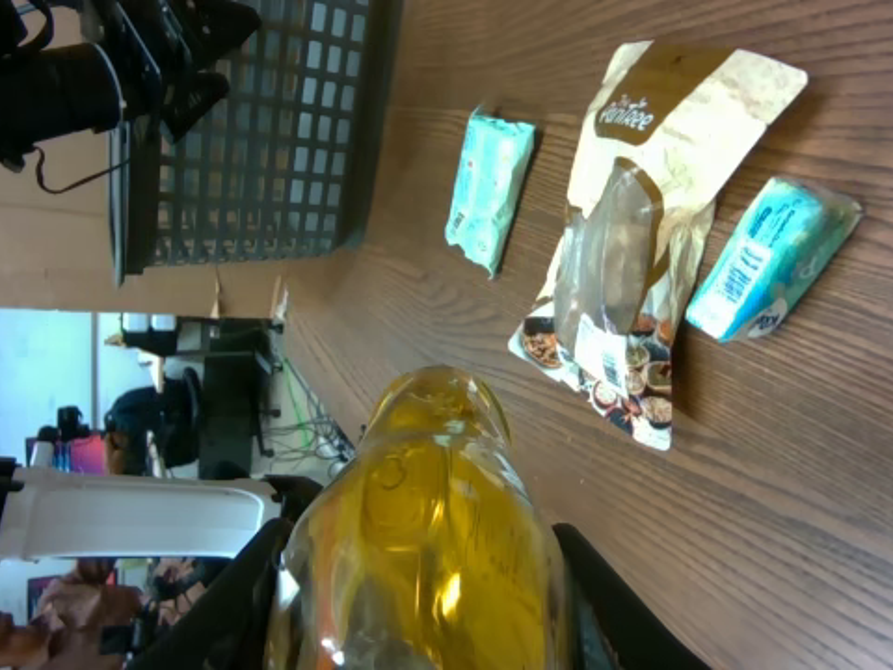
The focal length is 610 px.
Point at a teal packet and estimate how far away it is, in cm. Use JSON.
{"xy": [800, 220], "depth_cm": 25.1}
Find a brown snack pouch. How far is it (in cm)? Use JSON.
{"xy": [689, 101], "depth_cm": 30.1}
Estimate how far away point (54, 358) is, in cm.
389.5
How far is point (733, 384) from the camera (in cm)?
32.7
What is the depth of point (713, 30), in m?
0.338
